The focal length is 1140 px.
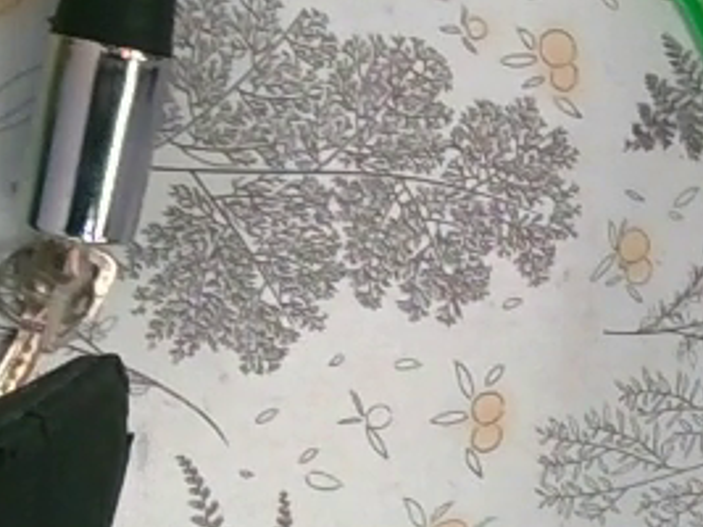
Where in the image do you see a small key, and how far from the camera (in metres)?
[35,304], 0.251 metres

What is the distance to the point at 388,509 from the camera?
293mm

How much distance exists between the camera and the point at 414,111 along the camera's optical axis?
278mm

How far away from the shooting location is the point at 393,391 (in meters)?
0.29

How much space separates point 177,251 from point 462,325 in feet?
0.25

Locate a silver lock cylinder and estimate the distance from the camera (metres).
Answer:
(93, 138), 0.226 metres

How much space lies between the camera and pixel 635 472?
323 mm

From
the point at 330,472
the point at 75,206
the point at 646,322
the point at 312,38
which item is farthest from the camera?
the point at 646,322

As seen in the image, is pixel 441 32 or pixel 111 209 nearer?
pixel 111 209

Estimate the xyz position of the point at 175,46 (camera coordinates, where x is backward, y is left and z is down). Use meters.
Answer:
(-0.253, 0.038, -0.048)

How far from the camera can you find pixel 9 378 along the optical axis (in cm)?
25.2

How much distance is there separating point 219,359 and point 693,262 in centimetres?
14.0

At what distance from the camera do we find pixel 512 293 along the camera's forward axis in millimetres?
297

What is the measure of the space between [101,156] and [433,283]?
9.6 centimetres

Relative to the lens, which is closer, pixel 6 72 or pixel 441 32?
pixel 6 72

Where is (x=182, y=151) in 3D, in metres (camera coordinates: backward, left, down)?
(-0.258, 0.037, -0.025)

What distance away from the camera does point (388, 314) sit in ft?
0.93

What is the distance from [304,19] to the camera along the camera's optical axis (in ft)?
0.86

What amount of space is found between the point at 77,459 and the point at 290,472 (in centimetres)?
15.0
